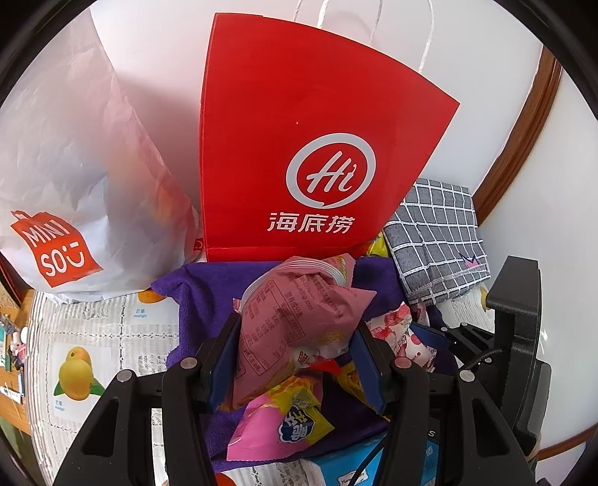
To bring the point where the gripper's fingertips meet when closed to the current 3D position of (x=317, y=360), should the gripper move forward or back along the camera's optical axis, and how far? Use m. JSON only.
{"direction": "back", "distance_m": 0.025}

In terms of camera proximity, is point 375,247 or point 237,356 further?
point 375,247

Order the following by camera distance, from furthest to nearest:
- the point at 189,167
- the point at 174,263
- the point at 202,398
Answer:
the point at 189,167, the point at 174,263, the point at 202,398

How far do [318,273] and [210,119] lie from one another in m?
0.124

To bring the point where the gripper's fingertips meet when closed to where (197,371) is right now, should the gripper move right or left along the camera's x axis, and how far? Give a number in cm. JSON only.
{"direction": "left", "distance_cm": 3.5}

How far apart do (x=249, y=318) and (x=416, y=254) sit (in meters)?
0.290

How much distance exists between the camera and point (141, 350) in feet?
0.634

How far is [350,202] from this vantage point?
228 mm

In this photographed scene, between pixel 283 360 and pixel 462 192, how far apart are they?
0.556 metres

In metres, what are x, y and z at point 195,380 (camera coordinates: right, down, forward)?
(-0.036, 0.044, 0.069)

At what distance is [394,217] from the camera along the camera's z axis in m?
0.329

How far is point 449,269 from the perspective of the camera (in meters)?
0.326

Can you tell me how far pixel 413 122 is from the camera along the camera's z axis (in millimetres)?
159

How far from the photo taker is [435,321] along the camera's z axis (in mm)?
279

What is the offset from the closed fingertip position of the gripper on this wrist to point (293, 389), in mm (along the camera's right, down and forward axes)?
(0, 67, 29)

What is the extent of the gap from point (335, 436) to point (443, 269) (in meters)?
0.297

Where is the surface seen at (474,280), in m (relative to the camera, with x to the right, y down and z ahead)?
(0.356, 0.042, 0.349)

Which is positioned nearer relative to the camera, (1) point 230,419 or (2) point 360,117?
(2) point 360,117

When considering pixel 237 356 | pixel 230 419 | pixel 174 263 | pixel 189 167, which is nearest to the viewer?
pixel 237 356

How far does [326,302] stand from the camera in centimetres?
9.8

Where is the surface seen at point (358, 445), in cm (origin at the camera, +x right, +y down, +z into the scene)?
(6.0, 17.2, 15.4)

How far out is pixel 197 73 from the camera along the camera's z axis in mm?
179

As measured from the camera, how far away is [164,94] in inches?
7.26

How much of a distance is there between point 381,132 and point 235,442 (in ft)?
0.893

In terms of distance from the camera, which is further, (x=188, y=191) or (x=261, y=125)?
(x=188, y=191)

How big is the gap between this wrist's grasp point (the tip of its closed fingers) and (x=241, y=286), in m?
0.143

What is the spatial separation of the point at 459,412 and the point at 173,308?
10.59 inches
